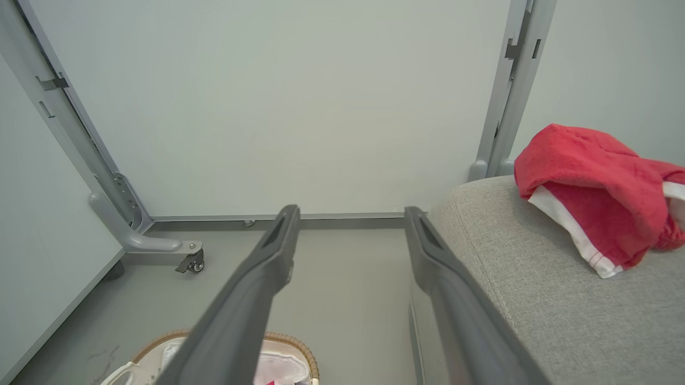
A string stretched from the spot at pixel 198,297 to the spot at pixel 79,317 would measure 299 millimetres.
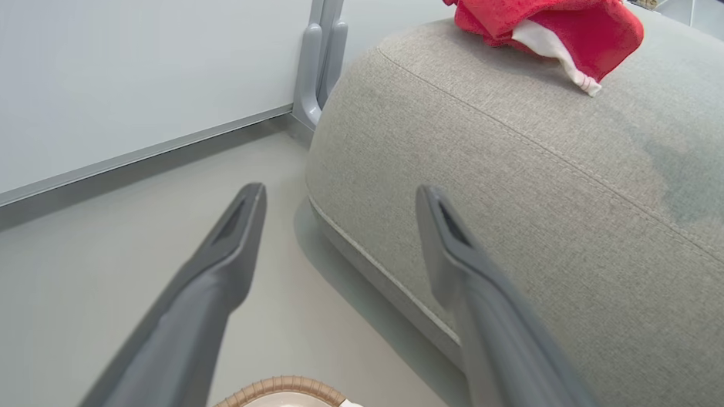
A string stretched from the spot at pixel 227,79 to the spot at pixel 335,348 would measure 435 millimetres.
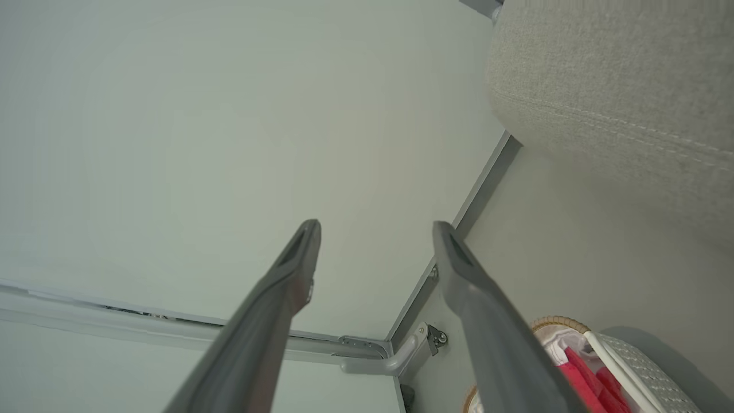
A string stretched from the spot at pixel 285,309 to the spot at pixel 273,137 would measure 592 millimetres.
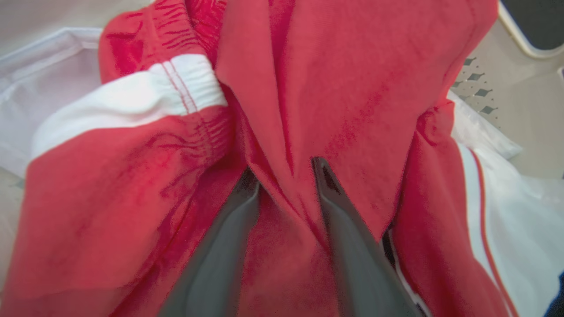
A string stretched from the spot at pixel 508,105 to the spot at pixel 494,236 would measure 96 millimetres.
